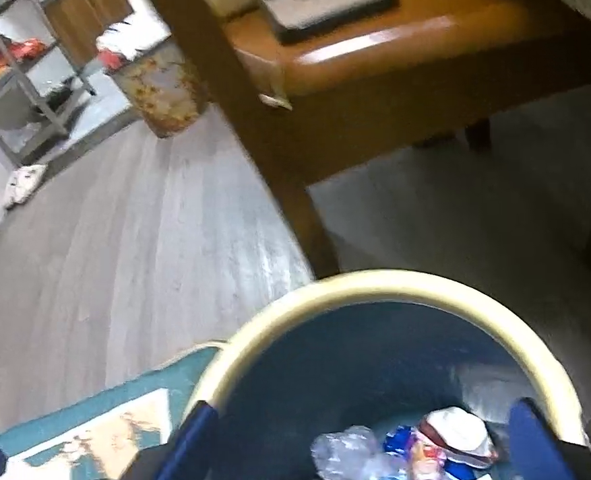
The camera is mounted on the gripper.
Q1. I need the depth offset of the spot at pixel (35, 424) relative to the spot at pixel (468, 371), please.
A1. The distance from the camera to the spot at pixel (35, 424) minus the distance to the spot at pixel (468, 371) comes out to 6.4 cm.

Q2. Seen from the camera, which is farther off, the spot at pixel (301, 200) or the spot at pixel (552, 122)?
A2. Out of the spot at pixel (301, 200) and the spot at pixel (552, 122), the one further from the camera is the spot at pixel (552, 122).

Q3. Based on this photo, what's the distance between the spot at pixel (301, 200) and the spot at pixel (33, 240)?
A3. The spot at pixel (301, 200) and the spot at pixel (33, 240) are 133.7 cm apart.

Q4. Is the spot at pixel (308, 335) set back farther from the camera than the spot at pixel (114, 159)?
A4. nope

Q5. What distance separates the spot at pixel (33, 240) from the camera?
A5. In camera coordinates, the spot at pixel (33, 240) has a depth of 124.3 cm.

Q6. I need the actual distance from the spot at pixel (35, 424) to the spot at pixel (114, 159), not the on-screen one.
A6. The segment joining the spot at pixel (35, 424) and the spot at pixel (114, 159) has a length of 112.6 cm.

